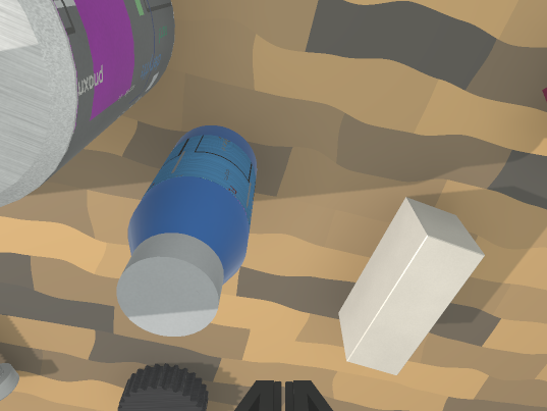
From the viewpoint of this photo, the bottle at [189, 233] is 13.6cm away.
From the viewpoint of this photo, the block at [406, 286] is 20.4cm away.
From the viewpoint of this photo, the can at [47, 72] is 9.3cm away.
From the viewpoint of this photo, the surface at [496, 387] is 28.9cm away.
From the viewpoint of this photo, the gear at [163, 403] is 27.4cm away.
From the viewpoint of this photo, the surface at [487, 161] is 21.6cm away.
